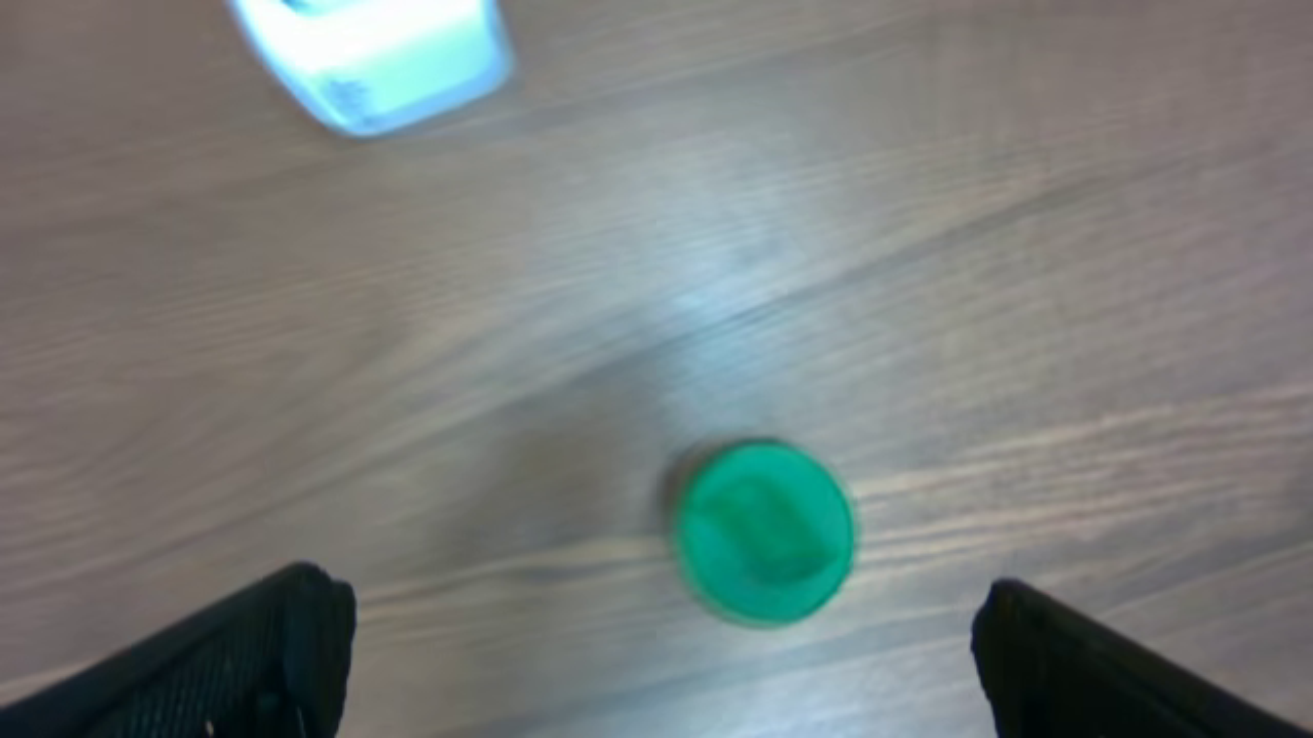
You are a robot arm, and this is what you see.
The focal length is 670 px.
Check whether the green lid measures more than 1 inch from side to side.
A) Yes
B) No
A) Yes
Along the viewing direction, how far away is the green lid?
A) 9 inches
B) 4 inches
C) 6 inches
A) 9 inches
